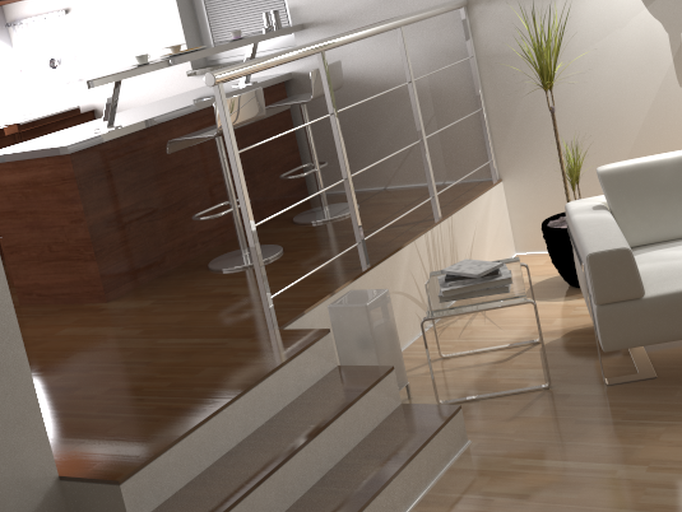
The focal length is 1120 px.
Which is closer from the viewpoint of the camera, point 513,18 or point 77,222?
point 77,222

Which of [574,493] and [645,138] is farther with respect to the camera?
[645,138]

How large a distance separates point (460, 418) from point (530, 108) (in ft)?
8.14

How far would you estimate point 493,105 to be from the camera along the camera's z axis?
6.19m

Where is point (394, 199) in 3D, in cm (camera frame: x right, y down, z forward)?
(31, -33, 639)

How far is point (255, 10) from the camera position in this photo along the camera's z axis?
697 cm

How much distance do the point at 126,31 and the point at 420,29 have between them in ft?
7.20

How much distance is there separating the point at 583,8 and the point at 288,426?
3009mm

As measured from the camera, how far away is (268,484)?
11.7ft

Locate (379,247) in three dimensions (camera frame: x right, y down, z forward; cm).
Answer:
(18, -4, 538)

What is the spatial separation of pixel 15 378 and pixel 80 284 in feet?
7.15

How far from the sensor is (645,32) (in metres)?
5.62

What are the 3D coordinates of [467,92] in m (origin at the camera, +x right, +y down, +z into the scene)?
(0.71, -0.93, 6.25)

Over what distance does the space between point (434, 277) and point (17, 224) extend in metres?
2.17

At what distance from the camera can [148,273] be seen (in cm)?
572

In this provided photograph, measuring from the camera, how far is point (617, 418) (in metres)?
4.10

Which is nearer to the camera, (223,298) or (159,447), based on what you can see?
(159,447)

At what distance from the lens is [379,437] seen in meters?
4.02

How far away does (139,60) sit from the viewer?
5.55 metres

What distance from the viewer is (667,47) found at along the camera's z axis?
5591mm

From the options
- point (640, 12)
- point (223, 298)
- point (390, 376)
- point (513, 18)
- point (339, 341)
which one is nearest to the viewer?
point (390, 376)

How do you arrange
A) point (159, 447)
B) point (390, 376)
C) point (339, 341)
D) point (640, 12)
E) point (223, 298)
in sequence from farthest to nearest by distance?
1. point (640, 12)
2. point (223, 298)
3. point (339, 341)
4. point (390, 376)
5. point (159, 447)

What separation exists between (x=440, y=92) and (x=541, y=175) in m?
0.75
